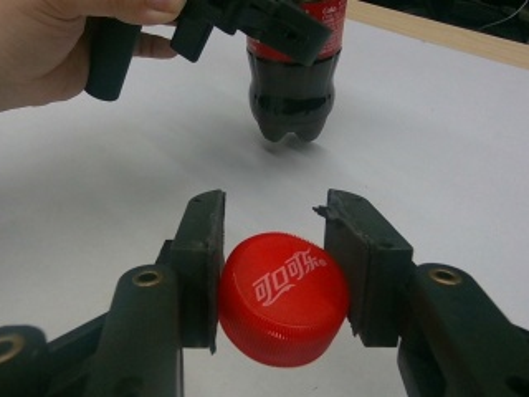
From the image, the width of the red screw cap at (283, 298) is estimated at 28 millimetres.
